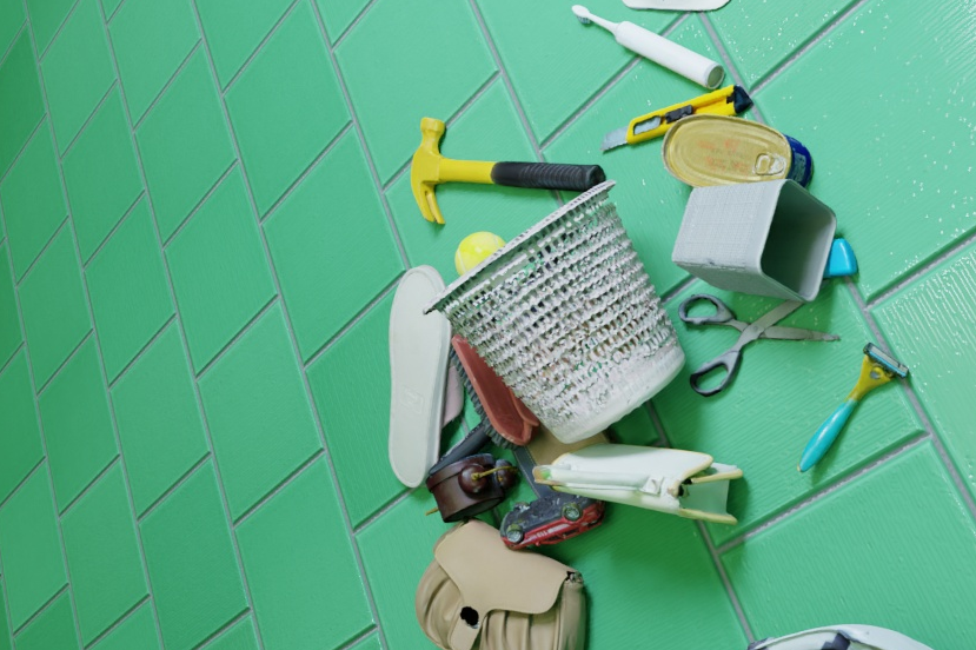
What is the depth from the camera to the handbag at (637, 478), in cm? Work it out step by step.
Opposite edges: (534, 466), (728, 496)
True span parallel to the image plane ~ 18.4 cm
Span in the image = sqrt((728 - 534)**2 + (496 - 466)**2) = 196 px
Focal length ~ 1080 px
Depth = focal length * true span / span in the image = 1080 * 18.4 / 196 = 101.4 cm
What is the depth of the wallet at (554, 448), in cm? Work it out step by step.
Opposite edges: (534, 490), (604, 433)
True span parallel to the image plane ~ 9.8 cm
Span in the image = sqrt((604 - 534)**2 + (490 - 433)**2) = 90 px
Depth = focal length * true span / span in the image = 1080 * 9.8 / 90 = 117.6 cm
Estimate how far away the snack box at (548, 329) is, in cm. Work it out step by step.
Opposite edges: (550, 259), (550, 423)
True span parallel to the image plane ~ 18.3 cm
Span in the image = 423 - 259 = 164 px
Depth = focal length * true span / span in the image = 1080 * 18.3 / 164 = 120.5 cm
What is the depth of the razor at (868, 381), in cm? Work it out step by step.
Opposite edges: (798, 470), (904, 365)
True span parallel to the image plane ~ 13.2 cm
Span in the image = sqrt((904 - 798)**2 + (470 - 365)**2) = 149 px
Depth = focal length * true span / span in the image = 1080 * 13.2 / 149 = 95.7 cm
